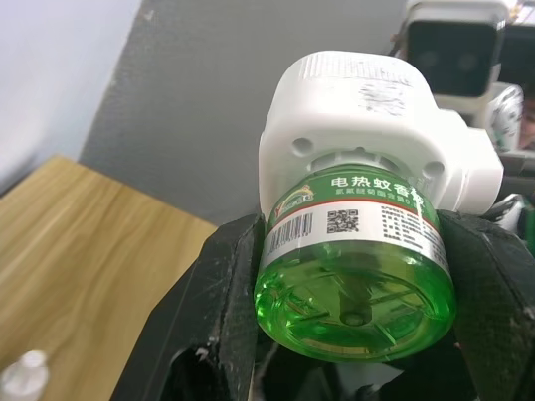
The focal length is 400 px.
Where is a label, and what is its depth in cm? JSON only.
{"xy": [352, 202], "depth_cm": 7.9}
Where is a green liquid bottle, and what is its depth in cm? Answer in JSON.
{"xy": [354, 286], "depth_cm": 7.7}
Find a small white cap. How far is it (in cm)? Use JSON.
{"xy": [23, 380], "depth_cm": 25.9}
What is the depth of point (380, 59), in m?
0.119
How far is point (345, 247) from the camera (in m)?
0.072
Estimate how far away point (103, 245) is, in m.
0.418
